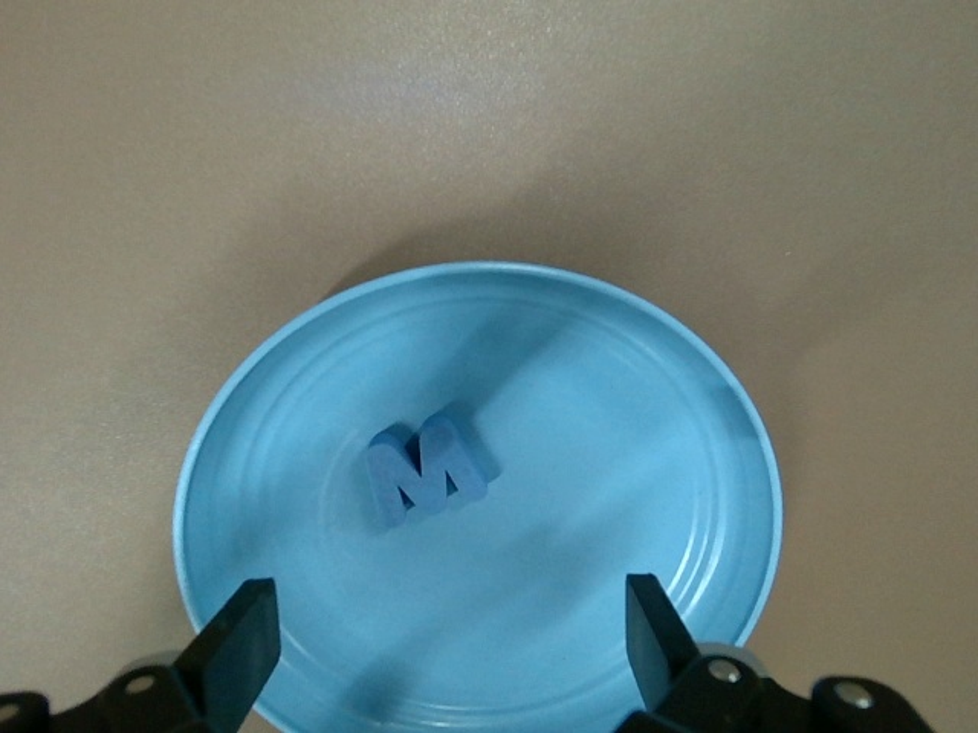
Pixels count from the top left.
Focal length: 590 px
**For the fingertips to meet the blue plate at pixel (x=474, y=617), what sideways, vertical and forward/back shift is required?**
Right 5 mm, down 42 mm, forward 56 mm.

